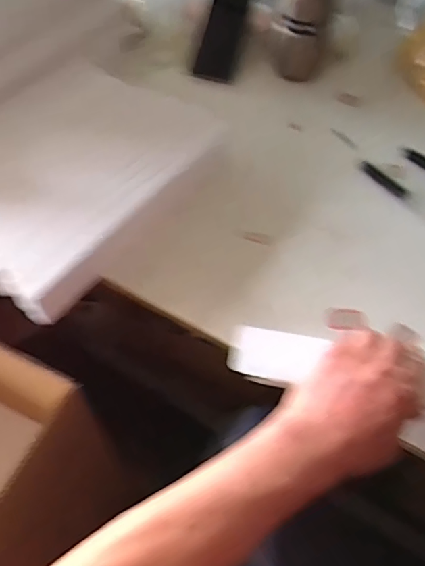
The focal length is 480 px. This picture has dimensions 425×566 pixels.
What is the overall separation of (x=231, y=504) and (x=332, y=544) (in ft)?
1.856

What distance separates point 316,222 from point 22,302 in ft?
1.098

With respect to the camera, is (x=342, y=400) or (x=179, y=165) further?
(x=179, y=165)

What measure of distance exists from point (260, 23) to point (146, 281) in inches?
17.77

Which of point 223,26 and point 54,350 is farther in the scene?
point 54,350

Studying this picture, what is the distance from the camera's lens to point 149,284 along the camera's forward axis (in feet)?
1.666

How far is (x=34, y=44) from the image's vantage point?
0.621m

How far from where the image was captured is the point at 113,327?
3.047ft

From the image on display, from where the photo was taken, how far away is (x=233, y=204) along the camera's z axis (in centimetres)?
56.5

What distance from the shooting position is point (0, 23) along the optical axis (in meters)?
0.580

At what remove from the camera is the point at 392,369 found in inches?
14.78

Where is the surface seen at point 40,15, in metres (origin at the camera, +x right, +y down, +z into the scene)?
(-0.227, -0.354, 0.615)

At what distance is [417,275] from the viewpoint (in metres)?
0.514

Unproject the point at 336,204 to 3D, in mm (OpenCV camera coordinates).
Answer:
(147, -93, 562)

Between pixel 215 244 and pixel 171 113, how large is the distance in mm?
224

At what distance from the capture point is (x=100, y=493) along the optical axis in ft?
1.689

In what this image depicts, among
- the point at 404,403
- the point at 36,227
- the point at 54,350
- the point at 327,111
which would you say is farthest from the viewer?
the point at 54,350

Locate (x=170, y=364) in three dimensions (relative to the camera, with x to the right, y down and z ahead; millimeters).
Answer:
(-79, 152, 897)

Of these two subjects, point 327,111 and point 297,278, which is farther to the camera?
point 327,111

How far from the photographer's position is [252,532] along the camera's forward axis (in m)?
0.307

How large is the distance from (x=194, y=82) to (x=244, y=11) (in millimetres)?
128

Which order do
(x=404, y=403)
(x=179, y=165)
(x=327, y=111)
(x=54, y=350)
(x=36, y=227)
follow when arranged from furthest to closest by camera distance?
(x=54, y=350)
(x=327, y=111)
(x=179, y=165)
(x=36, y=227)
(x=404, y=403)

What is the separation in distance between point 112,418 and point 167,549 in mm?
680
